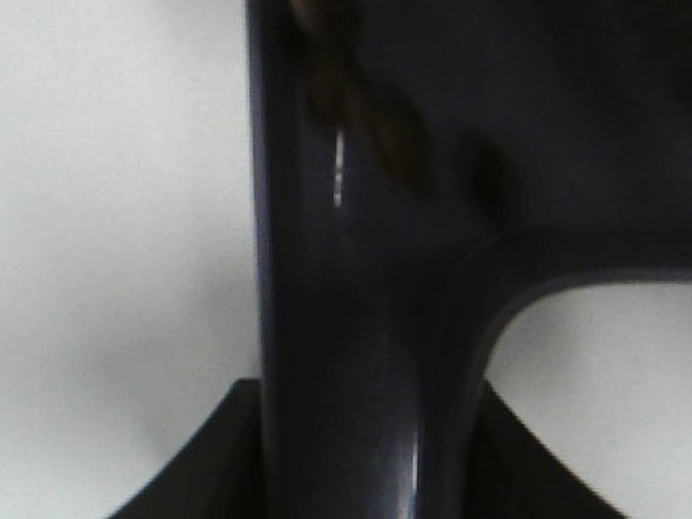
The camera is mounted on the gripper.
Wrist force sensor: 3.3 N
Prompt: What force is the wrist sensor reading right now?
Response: 3.3 N

Prompt: Say the depth of the spot at [473, 500].
Response: 10.0 cm

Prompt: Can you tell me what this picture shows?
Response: It is a close-up of a smooth, shiny black object with some blurry brown oval shapes near its top, seen against a pale background with dark gripper parts at the bottom edge.

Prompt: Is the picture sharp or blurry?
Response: It is rather blurry, with soft edges throughout.

Prompt: Straight-line distance, the spot at [542, 409] to the point at [400, 143]?
Response: 5.4 cm

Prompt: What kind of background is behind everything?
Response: A plain, pale grey-white surface

